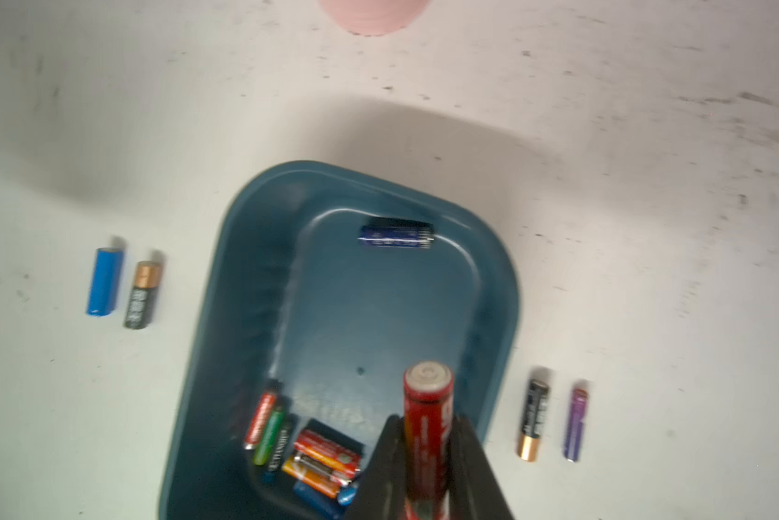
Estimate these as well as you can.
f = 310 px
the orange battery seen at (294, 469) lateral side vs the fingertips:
left
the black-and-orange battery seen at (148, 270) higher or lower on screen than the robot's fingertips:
higher
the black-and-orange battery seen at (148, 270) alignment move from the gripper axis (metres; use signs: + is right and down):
(-0.21, 0.03)
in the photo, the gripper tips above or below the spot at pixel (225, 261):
below
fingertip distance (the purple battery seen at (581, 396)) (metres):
0.16
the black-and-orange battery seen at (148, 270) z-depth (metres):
0.24
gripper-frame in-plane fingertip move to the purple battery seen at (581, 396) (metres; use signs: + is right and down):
(0.11, 0.08)
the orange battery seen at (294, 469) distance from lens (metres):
0.22
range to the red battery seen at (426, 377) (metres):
0.08
